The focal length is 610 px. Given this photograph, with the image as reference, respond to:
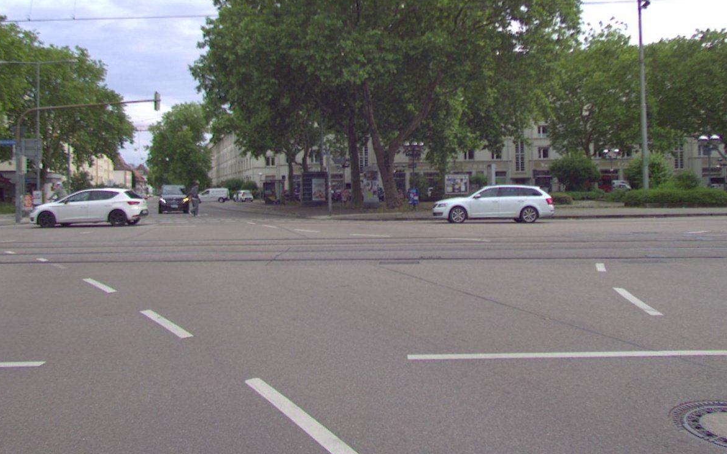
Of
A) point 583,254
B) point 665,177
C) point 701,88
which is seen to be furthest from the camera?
point 701,88

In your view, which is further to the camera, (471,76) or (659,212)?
(471,76)

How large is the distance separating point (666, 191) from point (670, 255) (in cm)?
2451

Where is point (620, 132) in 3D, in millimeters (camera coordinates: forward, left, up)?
(59194, -24998, 8896)

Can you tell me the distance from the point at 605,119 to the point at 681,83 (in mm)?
10423

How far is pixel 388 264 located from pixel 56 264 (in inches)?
250

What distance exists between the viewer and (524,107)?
30.4 meters

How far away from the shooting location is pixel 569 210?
2316 cm

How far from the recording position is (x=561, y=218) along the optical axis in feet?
76.0

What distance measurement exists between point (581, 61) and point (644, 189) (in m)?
33.2

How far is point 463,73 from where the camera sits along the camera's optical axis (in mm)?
36503

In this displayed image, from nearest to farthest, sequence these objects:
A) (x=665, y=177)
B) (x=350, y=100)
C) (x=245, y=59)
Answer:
(x=245, y=59), (x=665, y=177), (x=350, y=100)

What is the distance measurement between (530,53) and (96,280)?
83.4 feet

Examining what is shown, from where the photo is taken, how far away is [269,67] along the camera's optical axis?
30.9m

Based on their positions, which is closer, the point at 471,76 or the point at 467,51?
the point at 467,51

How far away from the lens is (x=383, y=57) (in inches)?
1134

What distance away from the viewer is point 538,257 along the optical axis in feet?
37.1

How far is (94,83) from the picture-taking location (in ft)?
227

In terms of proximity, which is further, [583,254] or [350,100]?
[350,100]

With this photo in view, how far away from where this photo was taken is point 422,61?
31.2m

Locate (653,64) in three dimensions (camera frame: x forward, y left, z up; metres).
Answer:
(60.97, -29.26, 15.99)

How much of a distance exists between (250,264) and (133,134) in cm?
6294

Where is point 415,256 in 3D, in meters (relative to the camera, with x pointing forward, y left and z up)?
(11.62, -0.97, -0.53)
